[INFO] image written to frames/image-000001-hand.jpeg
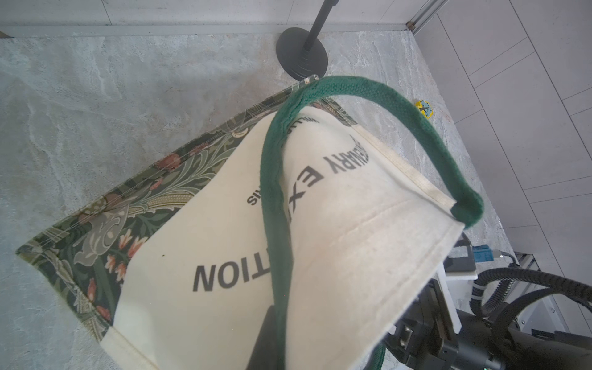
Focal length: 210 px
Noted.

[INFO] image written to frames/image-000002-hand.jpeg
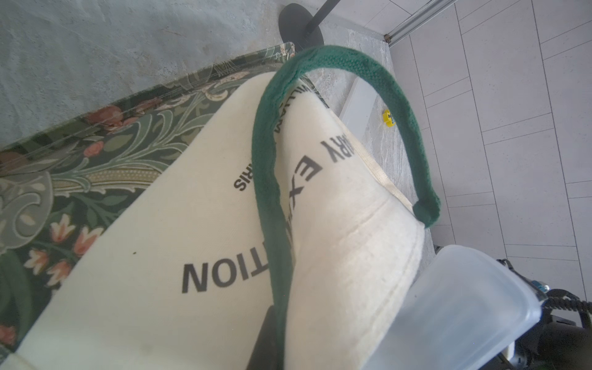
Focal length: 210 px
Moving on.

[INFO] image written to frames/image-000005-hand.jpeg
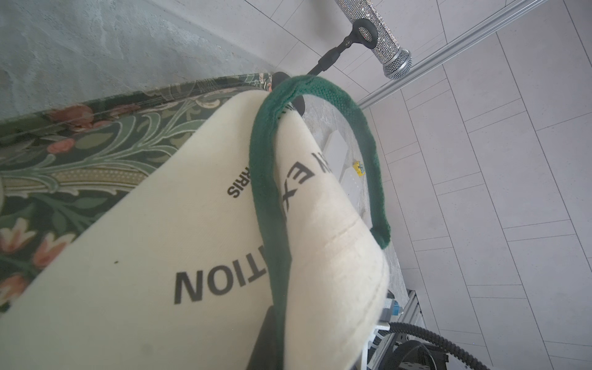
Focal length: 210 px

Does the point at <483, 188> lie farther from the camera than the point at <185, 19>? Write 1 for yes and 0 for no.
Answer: 1
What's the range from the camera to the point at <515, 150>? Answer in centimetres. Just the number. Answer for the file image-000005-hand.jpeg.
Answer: 60.3
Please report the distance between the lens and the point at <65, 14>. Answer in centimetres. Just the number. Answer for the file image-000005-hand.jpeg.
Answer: 23.9
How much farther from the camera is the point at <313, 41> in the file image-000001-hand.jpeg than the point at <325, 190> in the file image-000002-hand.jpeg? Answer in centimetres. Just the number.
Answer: 33.4
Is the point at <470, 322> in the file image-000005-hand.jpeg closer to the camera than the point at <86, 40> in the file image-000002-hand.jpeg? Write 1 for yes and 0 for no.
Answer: 0
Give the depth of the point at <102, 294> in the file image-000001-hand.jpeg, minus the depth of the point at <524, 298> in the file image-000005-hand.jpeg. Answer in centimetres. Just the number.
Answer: -47.1
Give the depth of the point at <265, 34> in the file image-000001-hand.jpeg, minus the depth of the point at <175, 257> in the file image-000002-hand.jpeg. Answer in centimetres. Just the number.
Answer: 29.8
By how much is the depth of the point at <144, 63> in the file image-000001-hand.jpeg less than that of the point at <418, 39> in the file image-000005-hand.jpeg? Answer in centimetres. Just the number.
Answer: 27.6
